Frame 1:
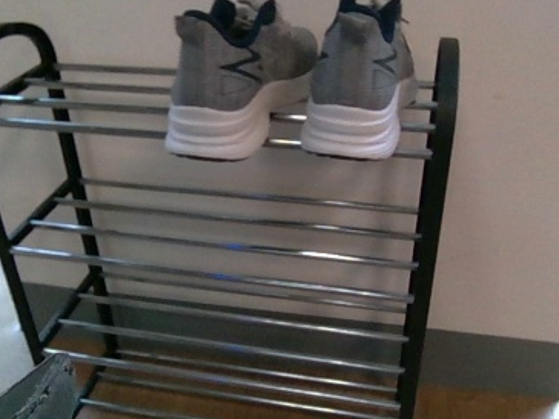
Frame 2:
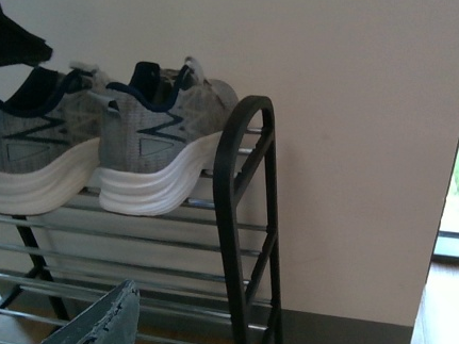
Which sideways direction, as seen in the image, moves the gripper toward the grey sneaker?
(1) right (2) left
2
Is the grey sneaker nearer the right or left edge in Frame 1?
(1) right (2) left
1
